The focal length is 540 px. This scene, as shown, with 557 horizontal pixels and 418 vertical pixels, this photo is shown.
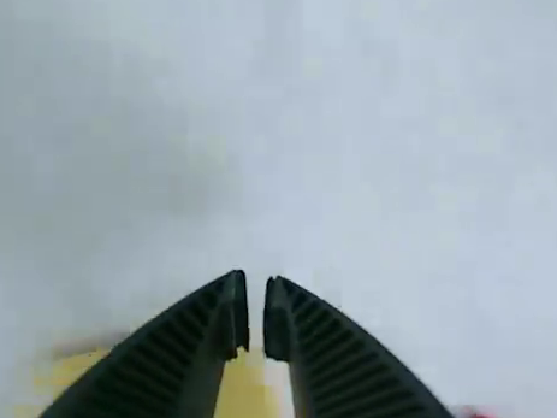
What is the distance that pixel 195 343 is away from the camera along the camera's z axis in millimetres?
102

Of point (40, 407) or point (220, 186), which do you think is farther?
point (40, 407)

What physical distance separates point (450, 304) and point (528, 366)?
0.032 meters

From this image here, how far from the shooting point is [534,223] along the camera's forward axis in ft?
0.474

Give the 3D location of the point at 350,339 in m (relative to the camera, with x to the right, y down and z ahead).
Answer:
(0.014, 0.024, 0.102)

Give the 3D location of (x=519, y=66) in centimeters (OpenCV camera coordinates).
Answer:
(5.7, -3.4, 13.1)

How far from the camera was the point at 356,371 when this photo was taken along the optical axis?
9.4cm

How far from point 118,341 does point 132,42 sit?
85mm

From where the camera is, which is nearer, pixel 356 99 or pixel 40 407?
pixel 356 99

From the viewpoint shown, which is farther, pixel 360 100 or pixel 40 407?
pixel 40 407

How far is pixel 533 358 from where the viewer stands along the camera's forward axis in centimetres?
15.9

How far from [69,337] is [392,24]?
12.4 cm

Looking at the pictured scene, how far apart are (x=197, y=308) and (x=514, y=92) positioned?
0.091 metres

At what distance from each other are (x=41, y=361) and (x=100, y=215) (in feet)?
0.172

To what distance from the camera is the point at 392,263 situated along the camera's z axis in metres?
0.149

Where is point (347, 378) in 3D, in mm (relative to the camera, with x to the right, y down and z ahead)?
(12, 29, 92)

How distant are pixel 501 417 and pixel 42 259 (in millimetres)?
143

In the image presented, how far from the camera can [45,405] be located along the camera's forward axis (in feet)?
0.553

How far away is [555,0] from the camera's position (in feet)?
0.411

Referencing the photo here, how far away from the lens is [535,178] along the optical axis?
0.460ft

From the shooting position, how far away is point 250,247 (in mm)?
148
